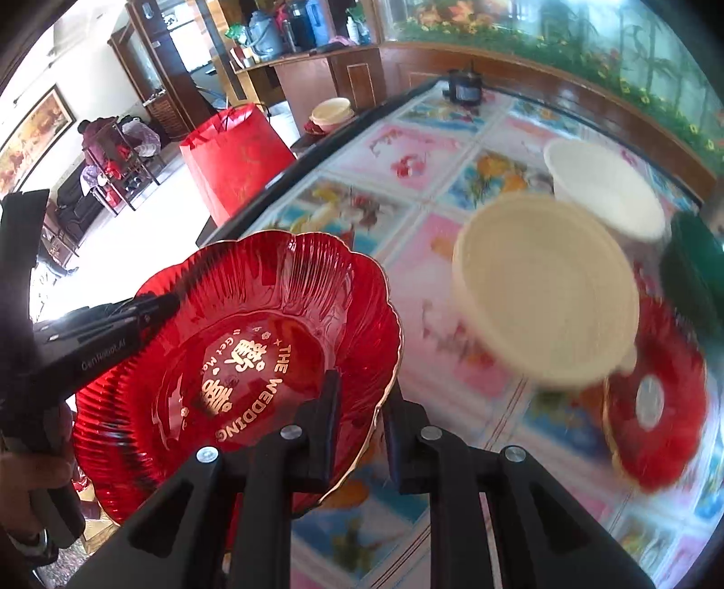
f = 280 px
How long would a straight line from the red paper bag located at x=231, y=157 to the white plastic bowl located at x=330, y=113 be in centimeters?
About 53.5 centimetres.
